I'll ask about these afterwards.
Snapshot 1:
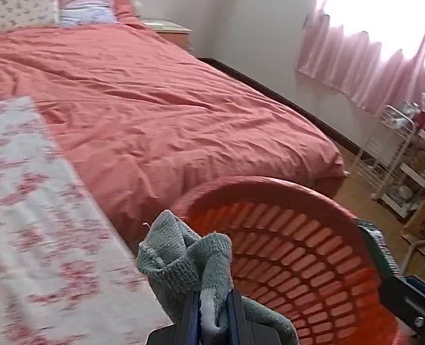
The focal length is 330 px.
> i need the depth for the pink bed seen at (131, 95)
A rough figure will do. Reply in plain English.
From the lens, the pink bed seen at (131, 95) is about 1.2 m away.
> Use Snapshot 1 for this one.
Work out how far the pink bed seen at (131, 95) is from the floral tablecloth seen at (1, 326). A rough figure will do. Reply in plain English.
In the real scene, the pink bed seen at (131, 95) and the floral tablecloth seen at (1, 326) are separated by 1.1 m, point to point.
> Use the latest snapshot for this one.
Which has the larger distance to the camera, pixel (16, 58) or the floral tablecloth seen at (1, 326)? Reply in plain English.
Comparing the floral tablecloth seen at (1, 326) and pixel (16, 58), the more distant object is pixel (16, 58).
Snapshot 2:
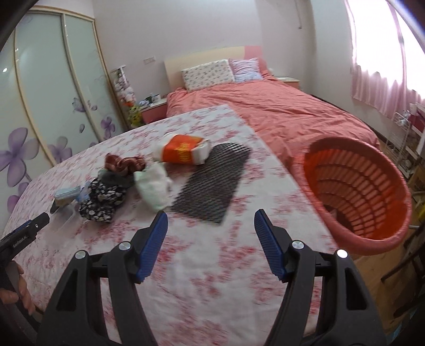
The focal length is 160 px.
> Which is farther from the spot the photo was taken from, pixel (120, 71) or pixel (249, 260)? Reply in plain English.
Of pixel (120, 71) and pixel (249, 260), the one with the larger depth is pixel (120, 71).
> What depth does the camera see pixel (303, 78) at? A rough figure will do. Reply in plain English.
From the viewpoint of this photo, pixel (303, 78) is 2.3 m away.
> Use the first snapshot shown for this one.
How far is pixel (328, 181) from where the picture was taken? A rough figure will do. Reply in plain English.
The distance between the lens and pixel (328, 181) is 1.3 m.
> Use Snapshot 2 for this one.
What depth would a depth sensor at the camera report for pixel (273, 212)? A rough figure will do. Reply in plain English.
From the lens, pixel (273, 212) is about 0.2 m away.
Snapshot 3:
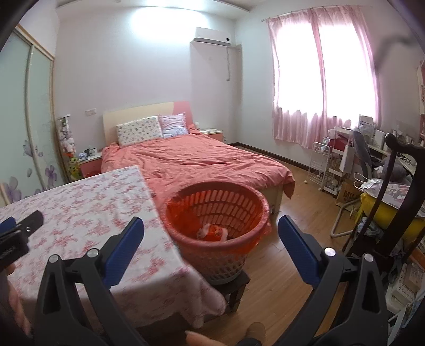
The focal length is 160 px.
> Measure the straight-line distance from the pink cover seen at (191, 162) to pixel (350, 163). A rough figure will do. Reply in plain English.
Pixel (350, 163) lies at a distance from the pink cover seen at (191, 162) of about 1.6 m.
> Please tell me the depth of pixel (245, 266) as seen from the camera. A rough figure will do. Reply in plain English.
Measured from the camera, pixel (245, 266) is 1.0 m away.
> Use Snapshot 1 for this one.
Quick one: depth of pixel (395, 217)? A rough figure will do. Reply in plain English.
The z-distance from the camera to pixel (395, 217) is 1.9 m.
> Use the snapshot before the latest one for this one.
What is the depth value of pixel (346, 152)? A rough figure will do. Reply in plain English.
The image puts pixel (346, 152) at a depth of 0.3 m.
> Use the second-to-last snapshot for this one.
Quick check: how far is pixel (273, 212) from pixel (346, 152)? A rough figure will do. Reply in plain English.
distance from pixel (273, 212) to pixel (346, 152) is roughly 0.3 m
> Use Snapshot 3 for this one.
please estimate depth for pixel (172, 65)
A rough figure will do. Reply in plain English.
The distance between the lens and pixel (172, 65) is 2.3 m.
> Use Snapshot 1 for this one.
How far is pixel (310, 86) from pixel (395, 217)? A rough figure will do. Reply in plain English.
The real-world distance between pixel (310, 86) and pixel (395, 217) is approximately 1.3 m.
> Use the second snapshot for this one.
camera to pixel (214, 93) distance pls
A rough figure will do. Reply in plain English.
Pixel (214, 93) sits 1.7 m from the camera.
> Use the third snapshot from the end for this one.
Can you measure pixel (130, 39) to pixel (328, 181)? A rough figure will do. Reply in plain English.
A string stretched from pixel (130, 39) to pixel (328, 181) would measure 1.4 m.
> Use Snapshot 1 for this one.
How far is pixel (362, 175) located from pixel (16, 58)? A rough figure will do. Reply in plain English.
Pixel (16, 58) lies at a distance from pixel (362, 175) of about 2.2 m.
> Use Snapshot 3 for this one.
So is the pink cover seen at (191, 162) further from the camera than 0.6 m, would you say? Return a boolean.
True
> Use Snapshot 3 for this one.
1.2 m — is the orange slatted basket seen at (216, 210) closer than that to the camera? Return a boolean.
True
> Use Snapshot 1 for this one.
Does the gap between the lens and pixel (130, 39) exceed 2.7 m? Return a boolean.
False
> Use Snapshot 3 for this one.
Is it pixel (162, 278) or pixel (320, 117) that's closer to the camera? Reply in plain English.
Checking pixel (162, 278) against pixel (320, 117), the one with less depth is pixel (162, 278).
